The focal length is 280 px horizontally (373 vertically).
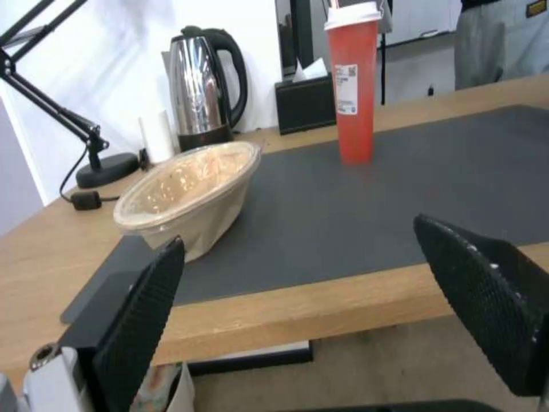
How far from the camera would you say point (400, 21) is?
8.514ft

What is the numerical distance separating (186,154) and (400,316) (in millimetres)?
332

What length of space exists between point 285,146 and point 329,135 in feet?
0.362

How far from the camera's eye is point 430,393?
1.089m

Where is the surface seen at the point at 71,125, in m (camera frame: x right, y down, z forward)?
(-0.487, -0.159, 0.666)

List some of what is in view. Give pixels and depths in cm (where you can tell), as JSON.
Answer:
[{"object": "cup", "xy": [355, 86], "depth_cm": 44.1}, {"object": "bowl", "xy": [189, 197]}]

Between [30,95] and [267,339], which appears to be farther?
[30,95]

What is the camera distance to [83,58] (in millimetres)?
812

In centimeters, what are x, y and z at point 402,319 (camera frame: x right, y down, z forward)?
(10.8, 6.7, 23.5)

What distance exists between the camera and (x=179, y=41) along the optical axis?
67.7 cm

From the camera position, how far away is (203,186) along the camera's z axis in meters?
0.413

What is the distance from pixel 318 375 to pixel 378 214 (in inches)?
40.00

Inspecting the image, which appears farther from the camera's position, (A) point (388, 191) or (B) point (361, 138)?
(B) point (361, 138)

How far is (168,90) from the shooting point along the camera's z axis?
0.842 meters

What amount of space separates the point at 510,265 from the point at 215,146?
406 mm

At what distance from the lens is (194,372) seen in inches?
49.92

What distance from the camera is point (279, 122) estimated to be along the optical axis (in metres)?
0.736

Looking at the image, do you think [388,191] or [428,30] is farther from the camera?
[428,30]
